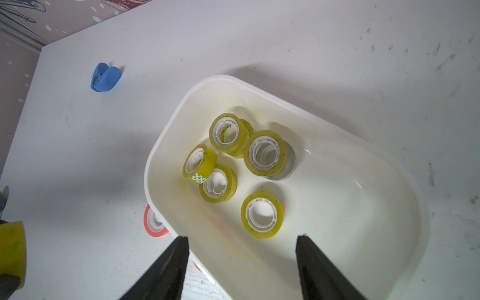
Does a 2 centimeters opening suffice to grasp the tape roll near (262, 209) across its width? True or false?
False.
